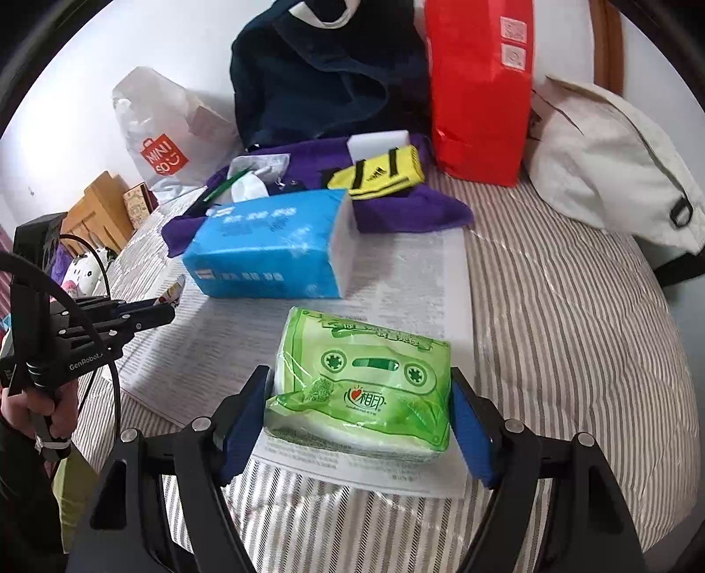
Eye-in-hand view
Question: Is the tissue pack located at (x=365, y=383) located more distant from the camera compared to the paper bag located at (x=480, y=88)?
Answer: No

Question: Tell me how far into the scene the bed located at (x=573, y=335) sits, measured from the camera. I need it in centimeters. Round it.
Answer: 17 centimeters

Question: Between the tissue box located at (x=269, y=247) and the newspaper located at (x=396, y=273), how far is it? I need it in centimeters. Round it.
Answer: 11 centimeters

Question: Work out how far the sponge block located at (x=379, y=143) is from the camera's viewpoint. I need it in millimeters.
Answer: 316 millimeters

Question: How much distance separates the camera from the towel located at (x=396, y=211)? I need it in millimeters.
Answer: 252 millimeters

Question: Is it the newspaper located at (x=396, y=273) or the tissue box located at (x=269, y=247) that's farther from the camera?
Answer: The newspaper

